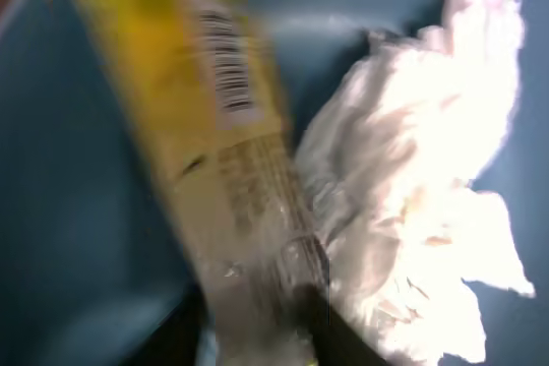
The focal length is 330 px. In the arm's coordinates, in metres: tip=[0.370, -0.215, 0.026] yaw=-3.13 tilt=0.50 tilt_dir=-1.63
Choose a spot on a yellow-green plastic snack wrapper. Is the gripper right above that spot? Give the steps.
Yellow-green plastic snack wrapper: pixel (229, 153)
Going straight down, the gripper lands at: (247, 300)
Error right in the image ≈ -0.005 m
Error up in the image ≈ 0.041 m
Image right, in the arm's axes = (cos(yaw), sin(yaw)) = (cos(-3.13), sin(-3.13)) = (-1.000, -0.012)
Image up, in the arm's axes = (-sin(yaw), cos(yaw)) = (0.012, -1.000)
Move = error right * image right + error up * image up = -0.005 * (-1.000, -0.012) + 0.041 * (0.012, -1.000) = (0.005, -0.041) m
Target = tip + move = (0.370, -0.215) + (0.005, -0.041) = (0.375, -0.256) m
Distance to move = sqrt(0.005^2 + (-0.041)^2) = 0.041 m
Lined up (within 0.02 m)? 0.041 >= 0.02, so no
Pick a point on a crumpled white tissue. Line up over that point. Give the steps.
Crumpled white tissue: pixel (411, 183)
Going straight down, the gripper lands at: (247, 300)
Error right in the image ≈ 0.052 m
Error up in the image ≈ 0.034 m
Image right, in the arm's axes = (cos(yaw), sin(yaw)) = (cos(-3.13), sin(-3.13)) = (-1.000, -0.012)
Image up, in the arm's axes = (-sin(yaw), cos(yaw)) = (0.012, -1.000)
Move = error right * image right + error up * image up = 0.052 * (-1.000, -0.012) + 0.034 * (0.012, -1.000) = (-0.052, -0.035) m
Target = tip + move = (0.370, -0.215) + (-0.052, -0.035) = (0.318, -0.250) m
Distance to move = sqrt((-0.052)^2 + (-0.035)^2) = 0.063 m
Lined up before the move (within 0.02 m)? 0.063 >= 0.02, so no
